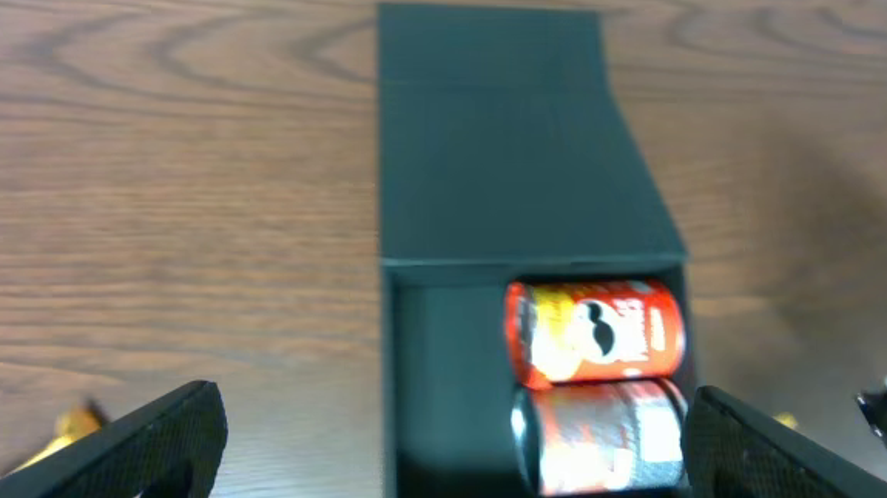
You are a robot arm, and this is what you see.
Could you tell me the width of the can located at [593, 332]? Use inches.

2.5 inches

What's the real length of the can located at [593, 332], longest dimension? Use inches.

4.7 inches

